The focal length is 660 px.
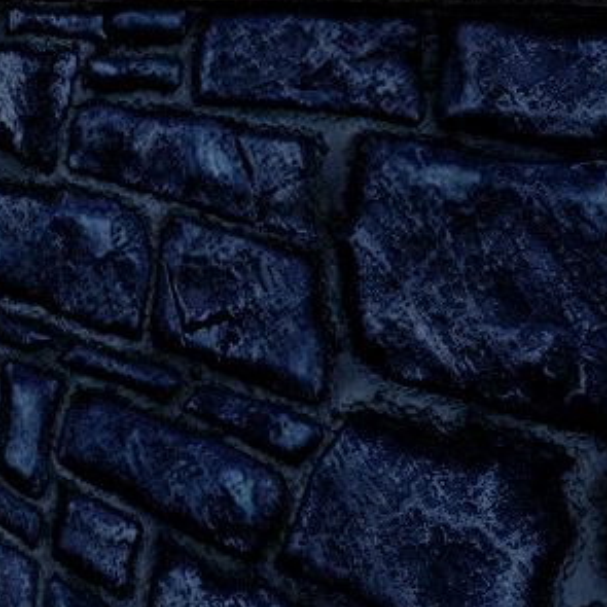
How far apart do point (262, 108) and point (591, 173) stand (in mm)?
1211

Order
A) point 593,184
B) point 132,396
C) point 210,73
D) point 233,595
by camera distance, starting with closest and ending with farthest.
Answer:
point 593,184, point 210,73, point 233,595, point 132,396

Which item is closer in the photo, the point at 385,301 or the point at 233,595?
the point at 385,301

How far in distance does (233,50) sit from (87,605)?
2.43 metres

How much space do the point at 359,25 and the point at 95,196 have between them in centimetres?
143

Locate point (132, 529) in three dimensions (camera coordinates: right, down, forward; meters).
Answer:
(-0.69, 0.89, 2.97)

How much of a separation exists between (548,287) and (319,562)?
1.27 m

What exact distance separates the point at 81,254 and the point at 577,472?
7.12 ft

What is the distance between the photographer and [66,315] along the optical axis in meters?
3.08

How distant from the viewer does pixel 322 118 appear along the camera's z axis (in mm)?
2302

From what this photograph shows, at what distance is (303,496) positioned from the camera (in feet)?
8.23

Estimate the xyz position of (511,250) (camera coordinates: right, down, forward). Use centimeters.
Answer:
(65, -17, 201)

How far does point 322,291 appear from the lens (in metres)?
2.38

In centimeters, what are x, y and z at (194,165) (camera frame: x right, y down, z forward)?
(-44, -57, 263)

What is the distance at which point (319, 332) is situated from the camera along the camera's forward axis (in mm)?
2401

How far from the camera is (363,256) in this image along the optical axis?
228 cm

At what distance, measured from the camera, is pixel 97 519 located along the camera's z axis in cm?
307

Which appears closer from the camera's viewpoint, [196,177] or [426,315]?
[426,315]

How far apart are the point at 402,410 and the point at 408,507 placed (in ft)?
1.01

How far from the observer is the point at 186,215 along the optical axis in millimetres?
2670

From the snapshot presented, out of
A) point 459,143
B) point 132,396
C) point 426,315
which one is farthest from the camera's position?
point 132,396

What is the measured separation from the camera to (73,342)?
3.07 meters
